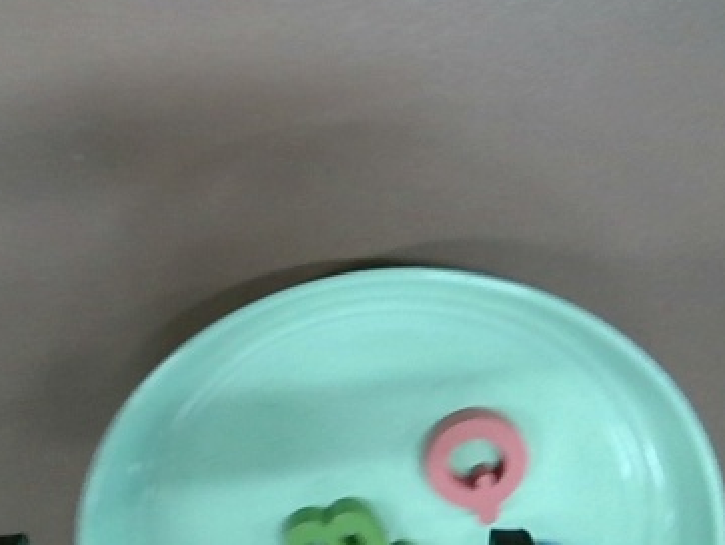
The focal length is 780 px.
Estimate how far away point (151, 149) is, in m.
0.228
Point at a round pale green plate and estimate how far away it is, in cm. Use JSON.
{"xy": [303, 399], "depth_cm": 24.5}
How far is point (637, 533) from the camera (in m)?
0.252
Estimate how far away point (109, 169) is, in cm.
23.0
